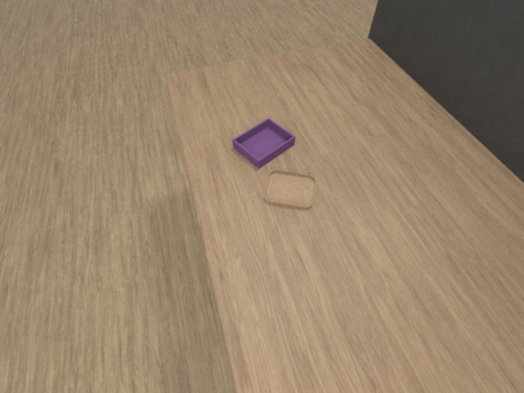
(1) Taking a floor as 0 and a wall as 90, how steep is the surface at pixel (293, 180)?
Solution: 0 deg.
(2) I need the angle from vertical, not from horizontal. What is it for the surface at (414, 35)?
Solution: 0 deg.
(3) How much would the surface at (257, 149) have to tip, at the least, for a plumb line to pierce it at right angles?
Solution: 0 deg.
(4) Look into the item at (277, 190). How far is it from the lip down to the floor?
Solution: 1.1 cm.
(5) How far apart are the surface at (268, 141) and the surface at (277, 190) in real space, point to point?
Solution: 17.9 cm.
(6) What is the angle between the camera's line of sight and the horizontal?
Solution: 54 deg.
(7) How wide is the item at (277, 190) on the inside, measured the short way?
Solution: 10.1 cm.
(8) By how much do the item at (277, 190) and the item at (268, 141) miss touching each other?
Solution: 3.5 cm.
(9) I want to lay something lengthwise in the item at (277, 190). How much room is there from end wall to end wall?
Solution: 11.9 cm.
